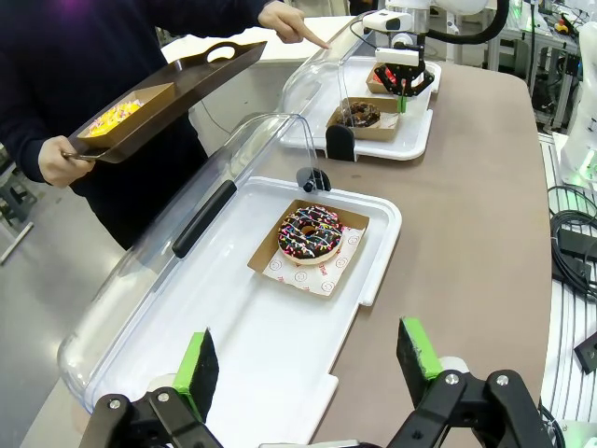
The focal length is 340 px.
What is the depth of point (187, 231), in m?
0.294
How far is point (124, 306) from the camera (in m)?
0.279
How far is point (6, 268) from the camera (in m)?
2.020
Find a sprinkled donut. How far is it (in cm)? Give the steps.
Position in the image: (310, 233)
Opposite edges: (278, 235), (341, 235)
Span in the image = 341 - 278 = 63 px
True span ≈ 9.1 cm
Depth = focal length × true span / span in the image = 340 × 9.1 / 63 = 49.1 cm
